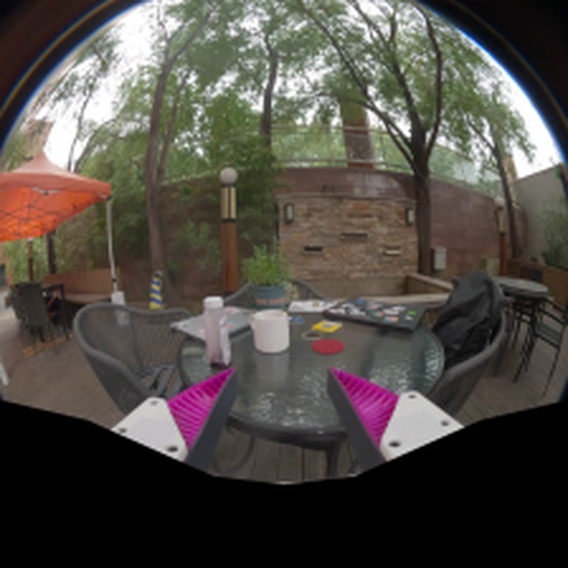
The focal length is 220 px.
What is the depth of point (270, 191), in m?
3.10
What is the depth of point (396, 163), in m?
3.33
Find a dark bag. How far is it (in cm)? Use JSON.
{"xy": [467, 323], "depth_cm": 56.0}
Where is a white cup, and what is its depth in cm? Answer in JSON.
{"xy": [270, 328], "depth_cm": 55.6}
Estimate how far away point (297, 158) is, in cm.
328.4
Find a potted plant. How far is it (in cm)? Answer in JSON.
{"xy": [267, 272], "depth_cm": 89.3}
